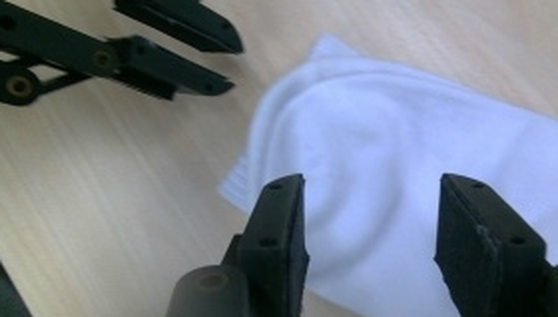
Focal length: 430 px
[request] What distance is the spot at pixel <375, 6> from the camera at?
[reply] About 17.0 centimetres
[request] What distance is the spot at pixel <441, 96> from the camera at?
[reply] About 16.0 centimetres
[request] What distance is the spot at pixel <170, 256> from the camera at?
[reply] About 18.9 centimetres
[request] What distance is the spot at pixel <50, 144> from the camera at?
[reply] About 21.0 centimetres
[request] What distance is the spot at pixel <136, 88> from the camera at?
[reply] About 15.5 centimetres
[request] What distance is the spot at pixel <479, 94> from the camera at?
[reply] About 15.7 centimetres
